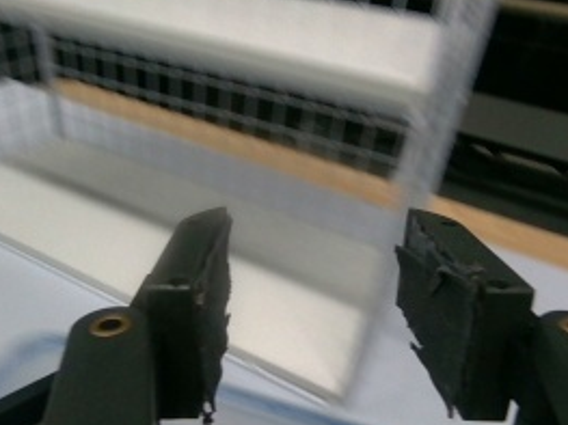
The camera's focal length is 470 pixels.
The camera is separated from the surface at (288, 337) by 31 centimetres.
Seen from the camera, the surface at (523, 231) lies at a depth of 50 centimetres.
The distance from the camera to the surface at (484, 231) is 48 centimetres.
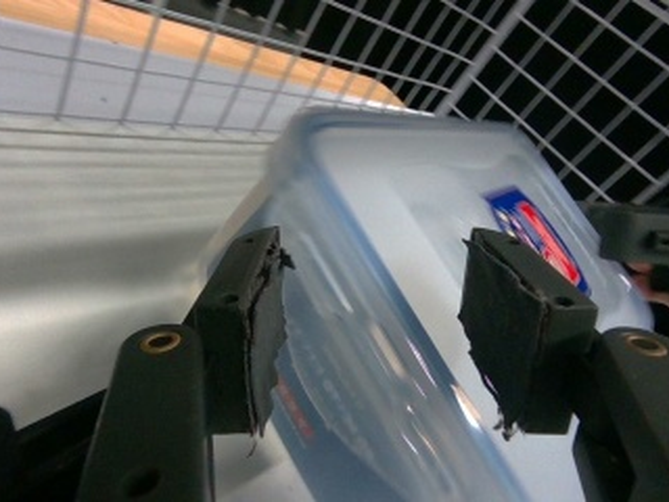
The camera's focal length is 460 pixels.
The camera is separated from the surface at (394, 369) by 10 centimetres.
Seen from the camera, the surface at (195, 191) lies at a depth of 20 centimetres.
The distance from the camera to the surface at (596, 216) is 23 centimetres.
